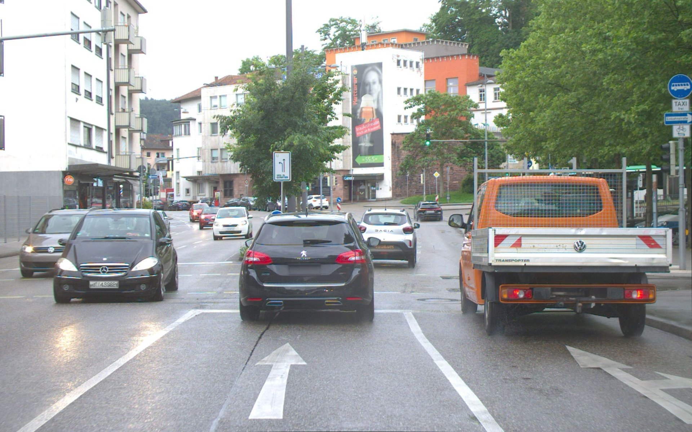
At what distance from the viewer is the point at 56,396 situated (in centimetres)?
974

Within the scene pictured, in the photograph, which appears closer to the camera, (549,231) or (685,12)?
(549,231)

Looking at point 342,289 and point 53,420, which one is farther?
point 342,289

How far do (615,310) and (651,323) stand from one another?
3.16 ft

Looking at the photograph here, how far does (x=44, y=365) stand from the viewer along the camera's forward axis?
1164 centimetres

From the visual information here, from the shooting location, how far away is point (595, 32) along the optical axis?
44.3 m

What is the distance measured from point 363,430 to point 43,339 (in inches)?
280

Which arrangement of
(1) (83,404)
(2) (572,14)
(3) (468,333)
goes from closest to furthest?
(1) (83,404) < (3) (468,333) < (2) (572,14)

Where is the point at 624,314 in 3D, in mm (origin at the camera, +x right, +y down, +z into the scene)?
(3189, 1161, 14026)

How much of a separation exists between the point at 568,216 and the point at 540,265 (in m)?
2.30

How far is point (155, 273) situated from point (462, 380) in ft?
36.6

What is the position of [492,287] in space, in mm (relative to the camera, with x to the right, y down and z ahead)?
(1843, 929, 15279)

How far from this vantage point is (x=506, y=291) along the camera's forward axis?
13.4m

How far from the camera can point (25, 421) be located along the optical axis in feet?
28.1

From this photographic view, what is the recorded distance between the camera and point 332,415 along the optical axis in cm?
894

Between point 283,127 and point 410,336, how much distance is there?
2304 centimetres

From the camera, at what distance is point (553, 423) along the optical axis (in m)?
8.55

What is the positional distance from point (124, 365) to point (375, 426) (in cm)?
404

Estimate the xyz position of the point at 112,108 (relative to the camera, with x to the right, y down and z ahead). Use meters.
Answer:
(-14.45, -6.44, 77.20)

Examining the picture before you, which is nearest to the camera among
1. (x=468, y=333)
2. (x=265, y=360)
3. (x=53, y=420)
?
(x=53, y=420)

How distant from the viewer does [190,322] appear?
1633 centimetres

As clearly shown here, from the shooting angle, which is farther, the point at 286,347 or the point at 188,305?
the point at 188,305

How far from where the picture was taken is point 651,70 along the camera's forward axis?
124 feet
